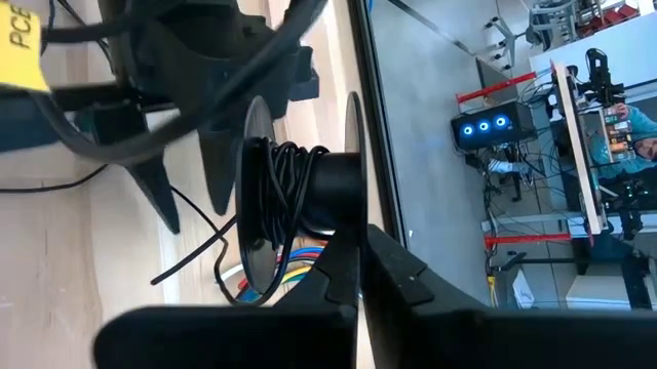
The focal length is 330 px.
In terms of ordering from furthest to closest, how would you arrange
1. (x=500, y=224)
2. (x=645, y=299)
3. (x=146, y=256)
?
(x=500, y=224), (x=645, y=299), (x=146, y=256)

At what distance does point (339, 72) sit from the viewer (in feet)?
1.366

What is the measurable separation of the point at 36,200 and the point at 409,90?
7.567 ft

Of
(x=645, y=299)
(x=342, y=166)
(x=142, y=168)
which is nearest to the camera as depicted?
(x=342, y=166)

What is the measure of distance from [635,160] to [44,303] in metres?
3.284

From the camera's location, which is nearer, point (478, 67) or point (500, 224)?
point (500, 224)

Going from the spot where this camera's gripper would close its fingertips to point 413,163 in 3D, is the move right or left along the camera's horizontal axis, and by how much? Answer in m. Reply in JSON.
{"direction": "right", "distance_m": 0.553}

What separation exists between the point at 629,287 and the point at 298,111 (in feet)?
10.755

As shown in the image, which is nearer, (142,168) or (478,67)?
(142,168)

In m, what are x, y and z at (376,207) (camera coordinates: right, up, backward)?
(0.063, -0.033, -0.425)

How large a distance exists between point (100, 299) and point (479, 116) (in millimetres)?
2779

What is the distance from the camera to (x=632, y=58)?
3.132 meters

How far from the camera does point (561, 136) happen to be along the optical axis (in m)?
2.649

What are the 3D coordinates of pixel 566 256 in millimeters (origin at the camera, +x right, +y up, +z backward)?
(2304, -724, -3165)

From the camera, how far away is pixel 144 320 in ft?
0.110

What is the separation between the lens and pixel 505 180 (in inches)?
131.25

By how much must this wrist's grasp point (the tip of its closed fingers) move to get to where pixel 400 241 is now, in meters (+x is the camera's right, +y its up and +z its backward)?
(0.084, -0.058, -0.317)

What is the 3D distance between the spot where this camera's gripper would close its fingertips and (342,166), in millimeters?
25

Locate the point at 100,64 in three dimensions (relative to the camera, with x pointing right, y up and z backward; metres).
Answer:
(-0.156, 0.081, -0.225)

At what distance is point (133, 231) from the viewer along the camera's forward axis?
224 mm

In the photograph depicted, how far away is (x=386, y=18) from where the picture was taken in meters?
2.203

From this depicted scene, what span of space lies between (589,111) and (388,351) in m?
3.133

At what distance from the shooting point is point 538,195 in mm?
3172

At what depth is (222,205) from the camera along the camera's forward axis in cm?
23.5

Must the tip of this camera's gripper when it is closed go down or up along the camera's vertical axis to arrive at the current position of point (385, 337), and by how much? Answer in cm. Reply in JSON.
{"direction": "down", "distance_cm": 1.7}

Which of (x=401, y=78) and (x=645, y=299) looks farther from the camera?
(x=645, y=299)

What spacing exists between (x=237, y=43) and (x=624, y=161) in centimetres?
305.8
